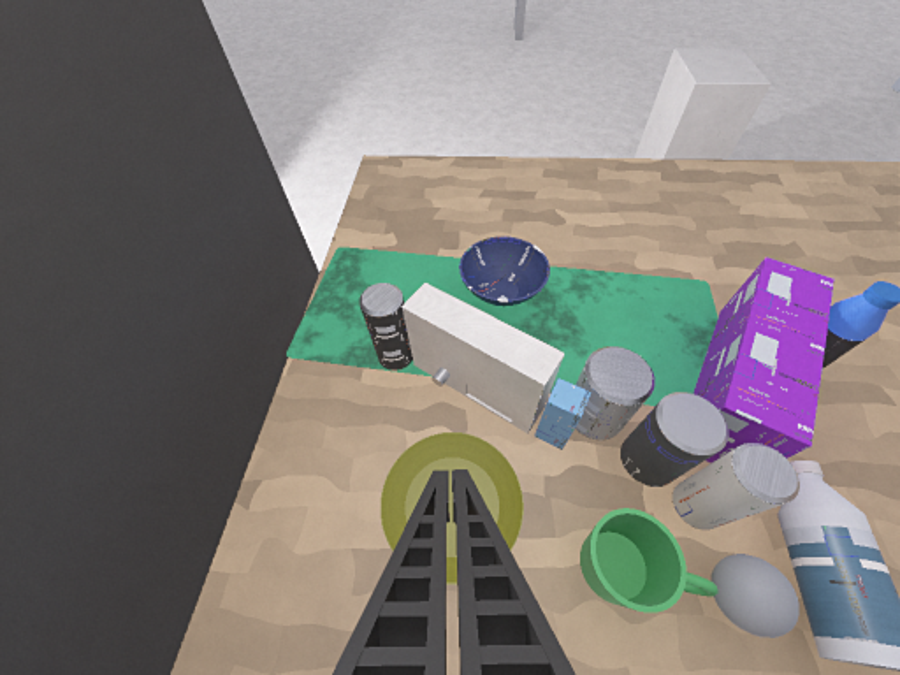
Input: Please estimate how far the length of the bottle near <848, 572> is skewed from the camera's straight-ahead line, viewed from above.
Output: about 12 degrees
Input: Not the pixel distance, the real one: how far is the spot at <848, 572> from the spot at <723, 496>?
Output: about 123 mm
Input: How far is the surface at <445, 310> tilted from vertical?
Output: about 90 degrees
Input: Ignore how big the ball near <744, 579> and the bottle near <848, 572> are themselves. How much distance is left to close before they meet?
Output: about 17 mm
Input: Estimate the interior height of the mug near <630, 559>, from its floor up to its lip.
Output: about 67 mm
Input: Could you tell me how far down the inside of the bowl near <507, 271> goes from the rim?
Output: about 53 mm
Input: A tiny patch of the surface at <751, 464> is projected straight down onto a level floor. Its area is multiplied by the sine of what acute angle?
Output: about 90 degrees
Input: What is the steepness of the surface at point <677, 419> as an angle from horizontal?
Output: about 0 degrees
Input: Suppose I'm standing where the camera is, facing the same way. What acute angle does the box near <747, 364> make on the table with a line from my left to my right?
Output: about 57 degrees
